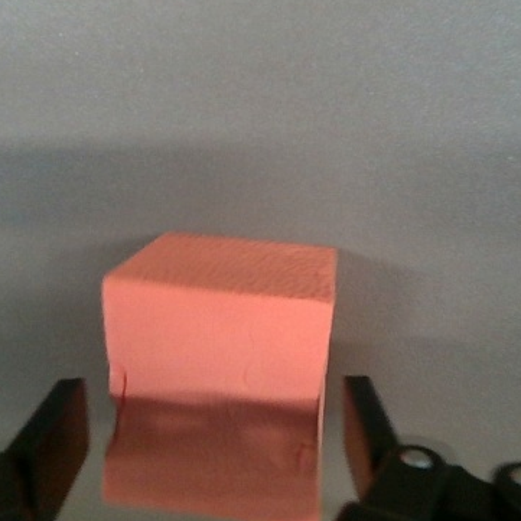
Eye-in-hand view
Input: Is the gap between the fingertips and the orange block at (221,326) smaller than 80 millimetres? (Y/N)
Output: Y
